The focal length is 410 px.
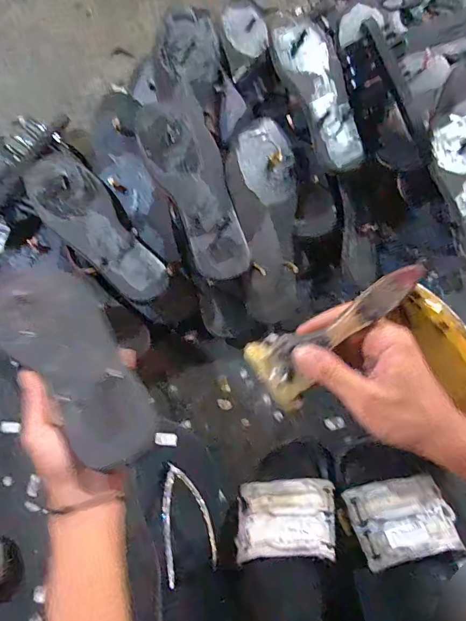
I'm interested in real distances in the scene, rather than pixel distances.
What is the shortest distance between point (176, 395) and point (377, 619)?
33.5cm

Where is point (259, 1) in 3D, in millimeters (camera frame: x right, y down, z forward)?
(45, -527, 695)

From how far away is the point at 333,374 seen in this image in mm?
302

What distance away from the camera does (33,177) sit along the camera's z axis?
51.5 centimetres

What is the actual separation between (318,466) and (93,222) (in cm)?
41.4

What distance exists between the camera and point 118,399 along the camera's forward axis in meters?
0.494

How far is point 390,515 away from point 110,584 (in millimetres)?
297

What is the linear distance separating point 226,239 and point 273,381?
212 mm

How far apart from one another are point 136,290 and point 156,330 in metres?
0.069

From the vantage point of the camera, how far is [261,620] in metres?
0.441

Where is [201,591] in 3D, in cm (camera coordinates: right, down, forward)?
(-3.5, 31.1, 45.1)

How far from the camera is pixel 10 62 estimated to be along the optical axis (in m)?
0.683

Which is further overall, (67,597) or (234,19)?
(234,19)

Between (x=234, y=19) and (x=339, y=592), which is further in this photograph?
(x=234, y=19)

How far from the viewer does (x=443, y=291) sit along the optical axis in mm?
583

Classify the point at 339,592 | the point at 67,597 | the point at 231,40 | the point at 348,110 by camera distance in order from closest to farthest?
the point at 67,597, the point at 339,592, the point at 348,110, the point at 231,40

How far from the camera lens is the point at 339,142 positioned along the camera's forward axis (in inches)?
20.41

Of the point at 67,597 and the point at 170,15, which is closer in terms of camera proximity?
the point at 67,597

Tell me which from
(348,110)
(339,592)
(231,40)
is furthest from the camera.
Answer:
(231,40)

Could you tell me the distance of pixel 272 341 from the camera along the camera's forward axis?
341 mm

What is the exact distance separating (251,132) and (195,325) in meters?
0.256

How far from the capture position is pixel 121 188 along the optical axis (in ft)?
1.744

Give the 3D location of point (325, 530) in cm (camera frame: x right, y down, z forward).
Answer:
(10.1, 24.2, 44.7)
